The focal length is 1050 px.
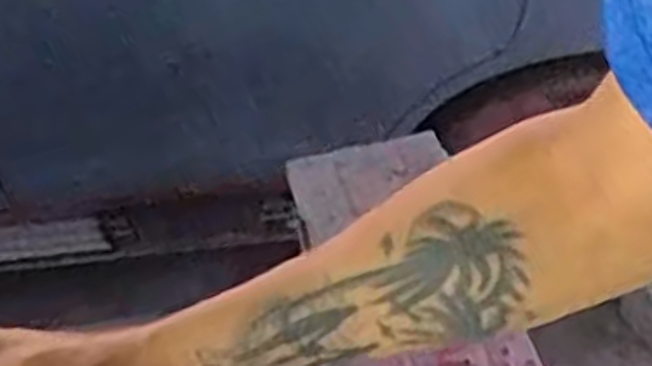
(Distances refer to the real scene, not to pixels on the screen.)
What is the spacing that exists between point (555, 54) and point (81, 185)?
103.2cm

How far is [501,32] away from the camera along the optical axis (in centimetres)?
209.9

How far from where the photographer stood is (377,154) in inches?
66.18

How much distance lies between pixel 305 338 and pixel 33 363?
131mm

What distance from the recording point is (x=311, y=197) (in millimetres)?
1672

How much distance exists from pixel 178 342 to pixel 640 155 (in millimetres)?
232

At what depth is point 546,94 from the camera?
2236mm

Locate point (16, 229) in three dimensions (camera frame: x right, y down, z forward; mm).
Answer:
(-664, 103, 2348)

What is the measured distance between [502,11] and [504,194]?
169.3 cm

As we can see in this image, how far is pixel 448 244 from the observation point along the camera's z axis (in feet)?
1.436

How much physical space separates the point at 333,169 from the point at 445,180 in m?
1.224

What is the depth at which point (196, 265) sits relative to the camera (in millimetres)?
2418

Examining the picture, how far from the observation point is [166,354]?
1.612 ft

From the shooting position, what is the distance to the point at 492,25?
207.7 cm

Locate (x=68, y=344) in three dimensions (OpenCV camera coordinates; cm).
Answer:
(-12.2, 7.7, 51.1)

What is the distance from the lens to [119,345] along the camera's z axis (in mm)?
507

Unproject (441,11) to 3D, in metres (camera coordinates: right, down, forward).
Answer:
(0.223, -0.326, 2.015)
